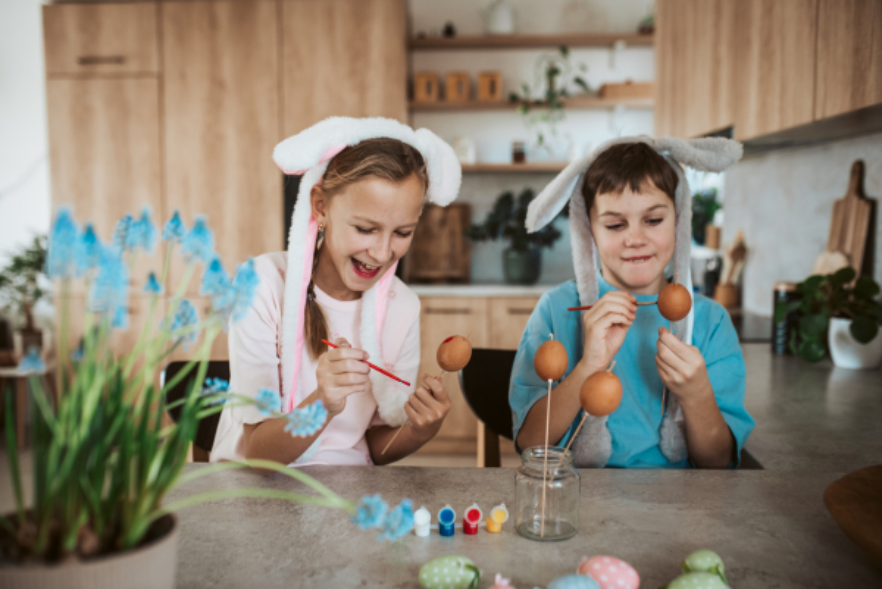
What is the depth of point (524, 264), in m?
3.705
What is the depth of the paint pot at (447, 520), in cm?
82.1
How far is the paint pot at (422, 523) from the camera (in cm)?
81.6
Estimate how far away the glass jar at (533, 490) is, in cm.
85.0
